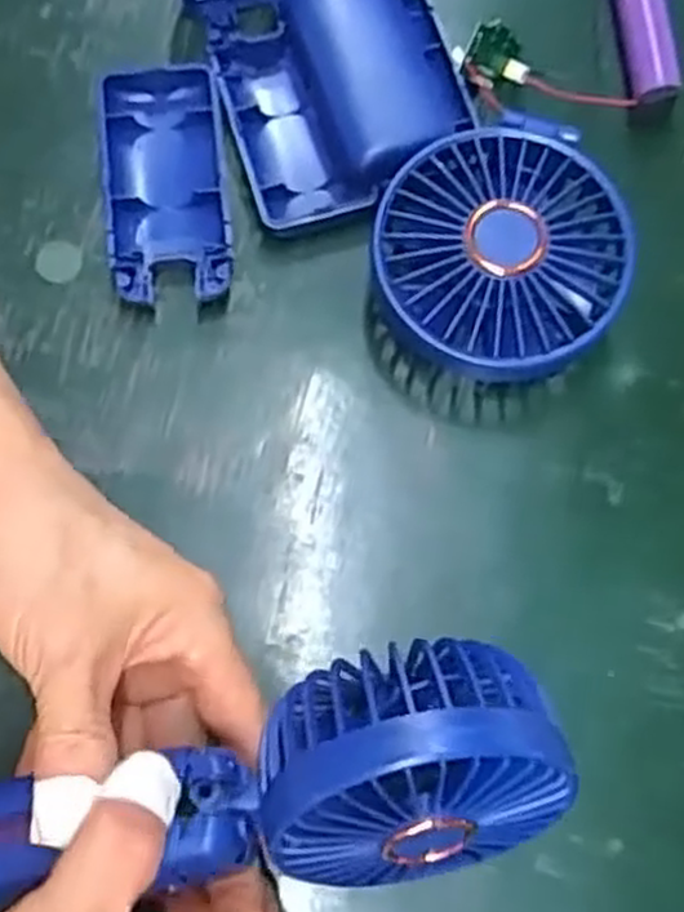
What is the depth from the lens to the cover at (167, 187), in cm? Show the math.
Edge pixels: (179, 66), (203, 308)
Physical size across the view ≈ 9.1 cm
Apparent size = sqrt((203 - 179)^2 + (308 - 66)^2) = 243 px
Focal length ≈ 960 px
Depth = focal length * physical size / apparent size = 960 * 9.1 / 243 = 36.0 cm
